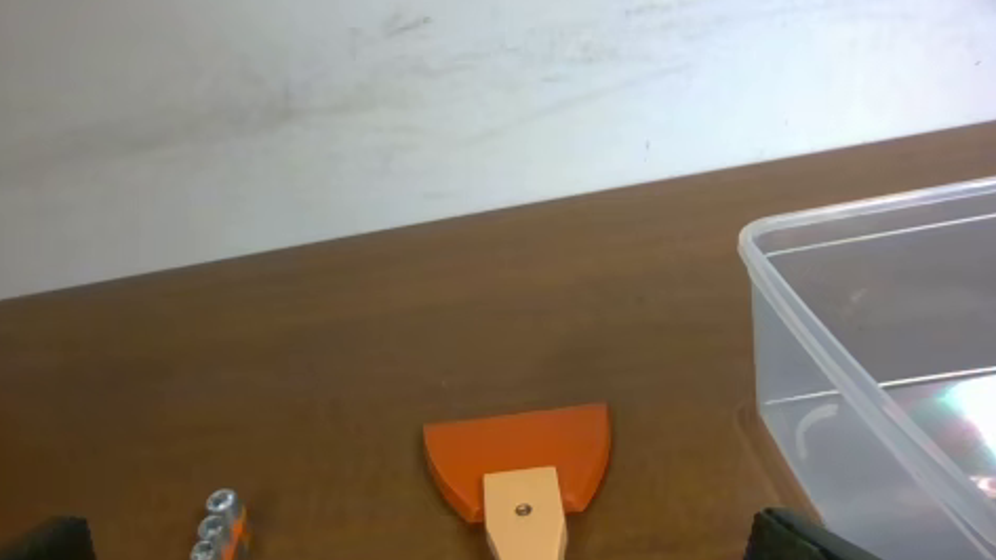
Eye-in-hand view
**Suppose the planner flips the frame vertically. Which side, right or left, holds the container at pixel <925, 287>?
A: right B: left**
A

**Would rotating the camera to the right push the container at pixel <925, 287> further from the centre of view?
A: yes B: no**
B

